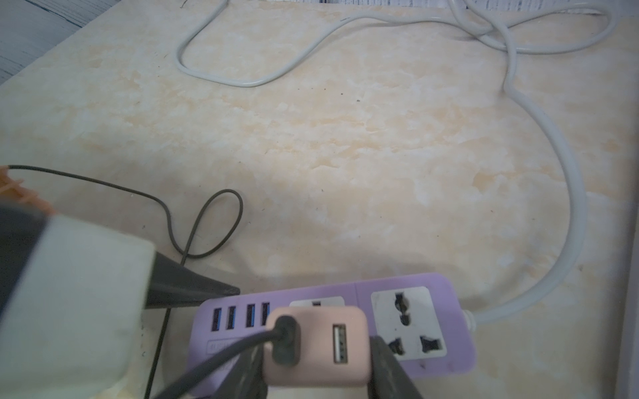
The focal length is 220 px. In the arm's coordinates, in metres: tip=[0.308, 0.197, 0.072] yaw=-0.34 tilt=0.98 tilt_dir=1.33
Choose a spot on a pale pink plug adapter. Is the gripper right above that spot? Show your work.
Pale pink plug adapter: pixel (333, 363)
Going straight down, the gripper lands at: (317, 336)
Offset right in the picture ≈ 0.008 m
Offset up in the picture ≈ -0.007 m
Picture right, in the arm's axes = (cos(yaw), sin(yaw)) = (cos(-0.34), sin(-0.34)) = (0.943, -0.333)
Picture up, in the arm's axes = (-sin(yaw), cos(yaw)) = (0.333, 0.943)
Move = offset right × picture right + offset up × picture up = 0.008 × (0.943, -0.333) + (-0.007) × (0.333, 0.943) = (0.005, -0.009) m
Goal = tip + move = (0.308, 0.197) + (0.005, -0.009) = (0.313, 0.188) m
Length of the move = √(0.005² + (-0.009)²) = 0.010 m
Lined up (within 0.02 m)? 0.010 < 0.02, so yes
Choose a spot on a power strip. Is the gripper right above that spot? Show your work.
Power strip: pixel (411, 308)
Going straight down, the gripper lands at: (317, 336)
Offset right in the picture ≈ 0.046 m
Offset up in the picture ≈ 0.014 m
Picture right, in the arm's axes = (cos(yaw), sin(yaw)) = (cos(-0.34), sin(-0.34)) = (0.943, -0.333)
Picture up, in the arm's axes = (-sin(yaw), cos(yaw)) = (0.333, 0.943)
Move = offset right × picture right + offset up × picture up = 0.046 × (0.943, -0.333) + 0.014 × (0.333, 0.943) = (0.048, -0.002) m
Goal = tip + move = (0.308, 0.197) + (0.048, -0.002) = (0.356, 0.195) m
Length of the move = √(0.048² + (-0.002)²) = 0.048 m
Lined up (within 0.02 m)? 0.048 ≥ 0.02, so no
